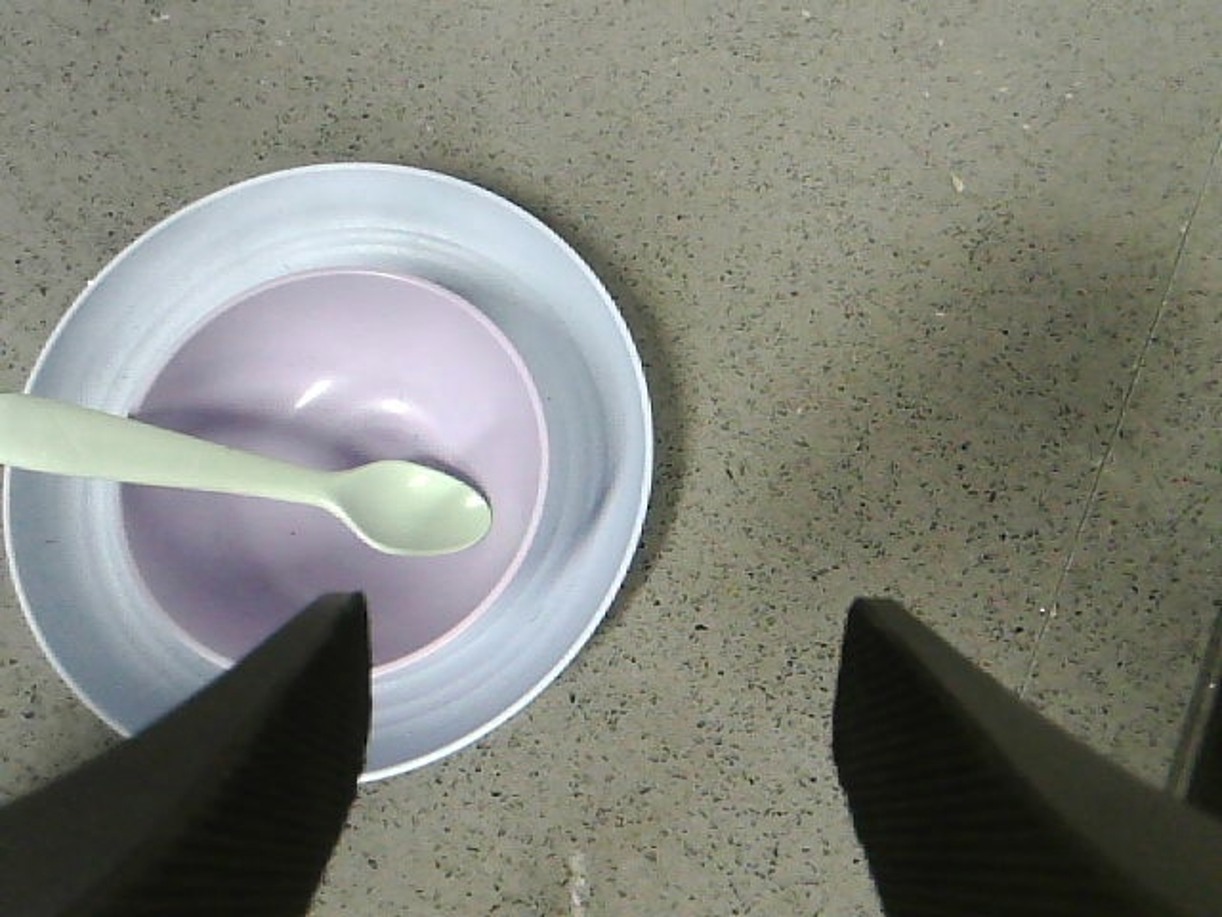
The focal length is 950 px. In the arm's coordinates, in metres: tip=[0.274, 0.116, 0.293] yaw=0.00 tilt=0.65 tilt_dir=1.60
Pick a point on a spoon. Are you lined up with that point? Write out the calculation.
Spoon: pixel (405, 507)
Going straight down, the gripper lands at: (609, 683)
Error right in the image ~ -0.073 m
Error up in the image ~ 0.058 m
Image right, in the arm's axes = (cos(yaw), sin(yaw)) = (cos(0.00), sin(0.00)) = (1.000, 0.000)
Image up, in the arm's axes = (-sin(yaw), cos(yaw)) = (0.000, 1.000)
Move = error right * image right + error up * image up = -0.073 * (1.000, 0.000) + 0.058 * (0.000, 1.000) = (-0.073, 0.058) m
Goal = tip + move = (0.274, 0.116) + (-0.073, 0.058) = (0.201, 0.174) m
Length of the move = sqrt((-0.073)**2 + 0.058**2) = 0.093 m
Lined up (within 0.02 m)? 0.093 >= 0.02, so no
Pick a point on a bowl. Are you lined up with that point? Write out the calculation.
Bowl: pixel (172, 619)
Going straight down, the gripper lands at: (609, 683)
Error right in the image ~ -0.130 m
Error up in the image ~ 0.016 m
Image right, in the arm's axes = (cos(yaw), sin(yaw)) = (cos(0.00), sin(0.00)) = (1.000, 0.000)
Image up, in the arm's axes = (-sin(yaw), cos(yaw)) = (0.000, 1.000)
Move = error right * image right + error up * image up = -0.130 * (1.000, 0.000) + 0.016 * (0.000, 1.000) = (-0.130, 0.016) m
Goal = tip + move = (0.274, 0.116) + (-0.130, 0.016) = (0.144, 0.132) m
Length of the move = sqrt((-0.130)**2 + 0.016**2) = 0.131 m
Lined up (within 0.02 m)? 0.131 >= 0.02, so no
